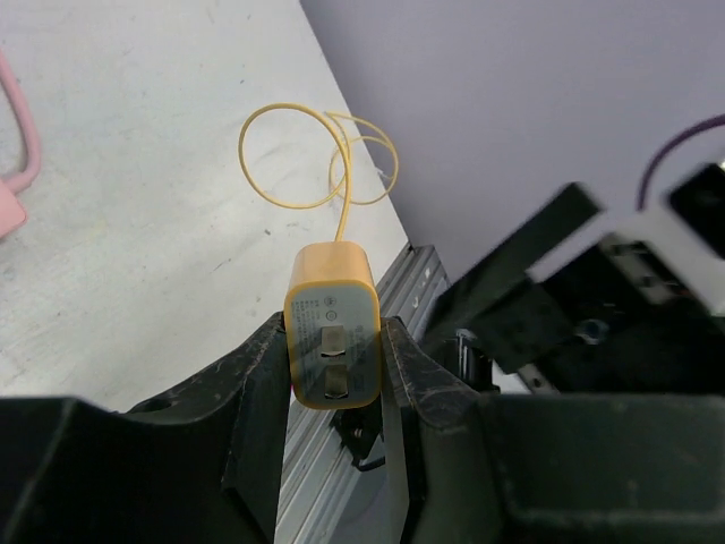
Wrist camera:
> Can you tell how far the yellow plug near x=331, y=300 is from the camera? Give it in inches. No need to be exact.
5 inches
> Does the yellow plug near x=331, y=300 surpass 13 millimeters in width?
yes
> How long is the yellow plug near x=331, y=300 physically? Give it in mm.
55 millimeters
